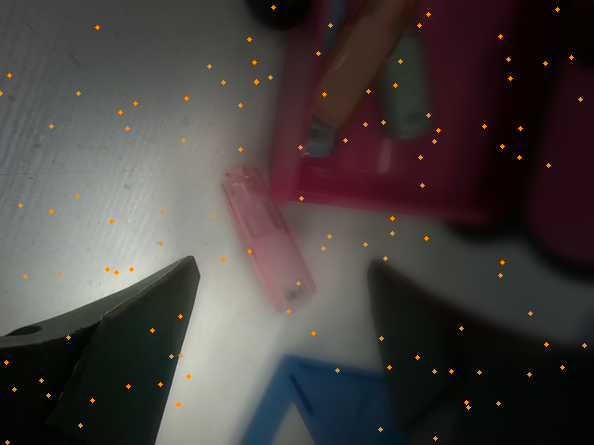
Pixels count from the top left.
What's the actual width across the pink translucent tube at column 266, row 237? approximately 2.4 cm
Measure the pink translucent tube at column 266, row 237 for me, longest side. approximately 8.4 cm
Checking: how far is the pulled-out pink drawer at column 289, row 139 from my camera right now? approximately 15.9 cm
